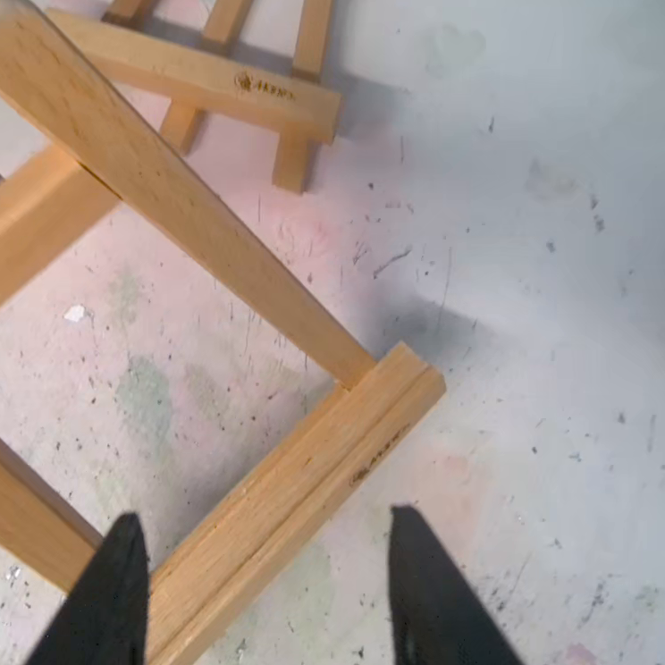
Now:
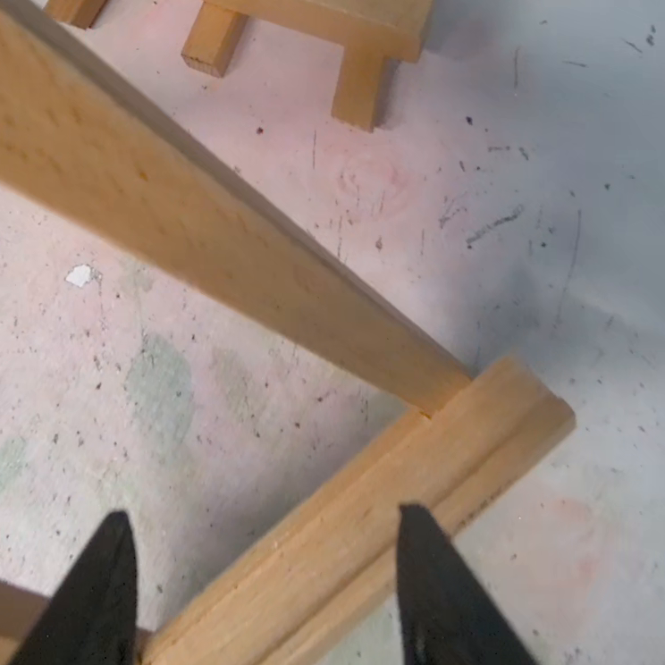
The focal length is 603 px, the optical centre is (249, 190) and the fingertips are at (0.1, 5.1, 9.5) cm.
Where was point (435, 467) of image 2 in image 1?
[354, 423]
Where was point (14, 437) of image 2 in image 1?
[22, 448]
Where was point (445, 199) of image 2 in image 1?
[356, 243]
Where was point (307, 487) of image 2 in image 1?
[262, 455]
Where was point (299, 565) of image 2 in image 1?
[262, 503]
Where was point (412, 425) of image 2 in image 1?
[338, 397]
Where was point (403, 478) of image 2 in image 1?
[333, 434]
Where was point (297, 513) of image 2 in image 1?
[259, 467]
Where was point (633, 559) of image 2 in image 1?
[497, 494]
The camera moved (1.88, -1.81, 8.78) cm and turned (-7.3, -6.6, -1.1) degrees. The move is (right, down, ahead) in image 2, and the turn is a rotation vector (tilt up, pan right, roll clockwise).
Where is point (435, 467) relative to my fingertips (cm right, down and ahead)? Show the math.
Match in image 1: (354, 423)
Lens distortion: small
Corrected for the turn = (354, 423) rotated by (7.3, 6.6, 1.1) degrees = (418, 346)
Shift in y = 346 - 467 = -121 px
Pixels from centre = 346 - 190 = 156 px
Depth = (focal length × move down - pixels from centre × move ahead) / shift = (603 × (-1.81) - 156 × 8.78) / (-121) = (-1091.43 - 1369.68) / (-121) = -2461.11 / (-121) = 20.3 cm
Right of the camera ≈ 6.2 cm
Down from the camera ≈ 8.6 cm
From the fingertips = (right, down, depth) - fingertips = (6.2, 8.6, 20.3) - (0.1, 5.1, 9.5) = (6.1, 3.5, 10.8) cm
Between the fingers? no
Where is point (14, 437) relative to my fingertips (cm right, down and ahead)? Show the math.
Match in image 1: (22, 448)
Lens distortion: small
Corrected for the turn = (22, 448) rotated by (7.3, 6.6, 1.1) degrees = (102, 351)
Shift in x = 102 - 14 = 88 px
Pixels from centre = 102 - 249 = -147 px
Depth = (focal length × move right - pixels from centre × move ahead) / shift = (603 × 1.88 - (-147) × 8.78) / 88 = (1133.64 - (-1290.66)) / 88 = 2424.3 / 88 = 27.5 cm
Right of the camera ≈ -10.8 cm
Down from the camera ≈ 10.5 cm
From the fingertips = (right, down, depth) - fingertips = (-10.8, 10.5, 27.5) - (0.1, 5.1, 9.5) = (-10.9, 5.4, 18.0) cm
Between the fingers? no
